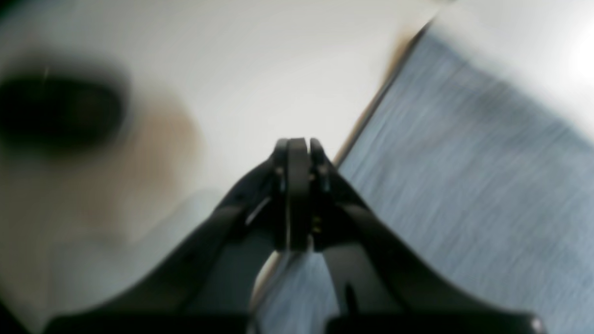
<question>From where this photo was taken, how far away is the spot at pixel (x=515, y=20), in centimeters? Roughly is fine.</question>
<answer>27 centimeters.</answer>
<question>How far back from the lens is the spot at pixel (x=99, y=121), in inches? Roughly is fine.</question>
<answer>9 inches.</answer>
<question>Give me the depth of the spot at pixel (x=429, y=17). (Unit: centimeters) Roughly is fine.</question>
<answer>27 centimeters.</answer>
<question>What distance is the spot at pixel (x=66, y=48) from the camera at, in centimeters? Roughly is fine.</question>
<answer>25 centimeters.</answer>
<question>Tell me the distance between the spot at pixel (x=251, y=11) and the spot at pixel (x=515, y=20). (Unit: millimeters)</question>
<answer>268 millimeters.</answer>
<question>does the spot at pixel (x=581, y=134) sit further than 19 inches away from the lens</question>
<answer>No.</answer>
